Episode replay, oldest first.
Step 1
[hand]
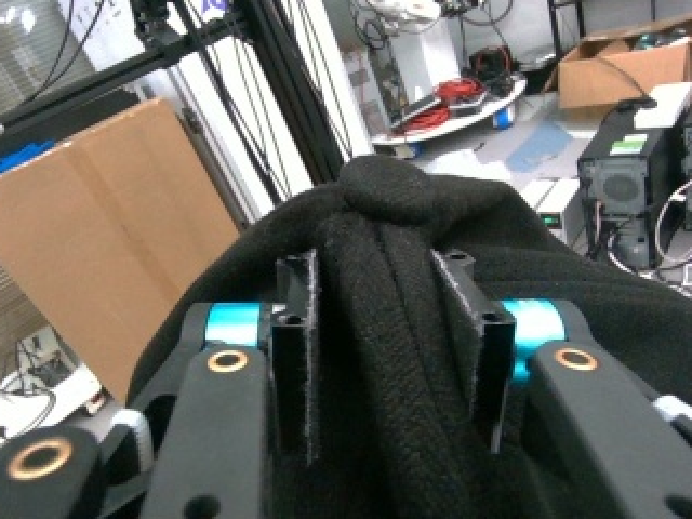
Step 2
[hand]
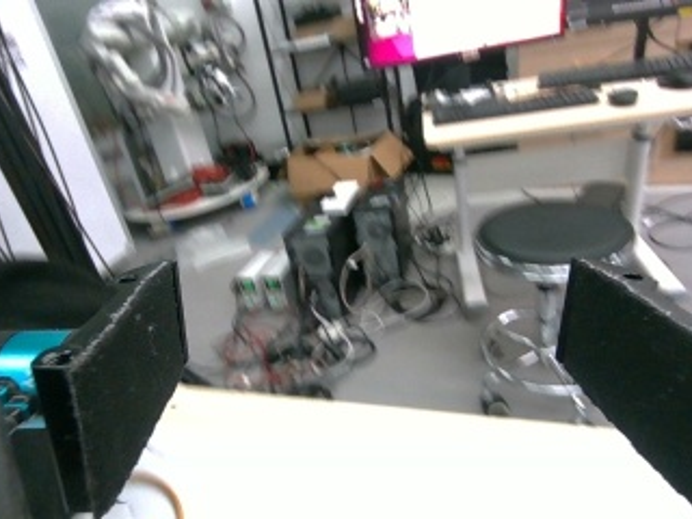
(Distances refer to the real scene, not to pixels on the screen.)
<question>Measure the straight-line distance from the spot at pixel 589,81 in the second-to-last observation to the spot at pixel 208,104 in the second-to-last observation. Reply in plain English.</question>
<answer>Measured point to point, the spot at pixel 589,81 in the second-to-last observation and the spot at pixel 208,104 in the second-to-last observation are 5.6 feet apart.</answer>
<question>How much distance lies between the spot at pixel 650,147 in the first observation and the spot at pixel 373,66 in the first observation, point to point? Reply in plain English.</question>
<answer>Measured point to point, the spot at pixel 650,147 in the first observation and the spot at pixel 373,66 in the first observation are 6.2 feet apart.</answer>
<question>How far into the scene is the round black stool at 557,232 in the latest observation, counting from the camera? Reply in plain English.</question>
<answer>The range from the camera to the round black stool at 557,232 in the latest observation is 3.4 feet.</answer>
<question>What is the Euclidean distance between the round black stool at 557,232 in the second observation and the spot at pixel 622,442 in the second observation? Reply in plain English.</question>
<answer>The direct distance between the round black stool at 557,232 in the second observation and the spot at pixel 622,442 in the second observation works out to 2.3 feet.</answer>
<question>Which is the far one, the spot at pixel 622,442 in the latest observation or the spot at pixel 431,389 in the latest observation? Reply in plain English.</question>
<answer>From the camera's viewpoint, the farther of the spot at pixel 622,442 in the latest observation and the spot at pixel 431,389 in the latest observation is the spot at pixel 431,389 in the latest observation.</answer>
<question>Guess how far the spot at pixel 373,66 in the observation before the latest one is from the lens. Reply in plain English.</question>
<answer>The z-distance from the camera to the spot at pixel 373,66 in the observation before the latest one is 9.1 feet.</answer>
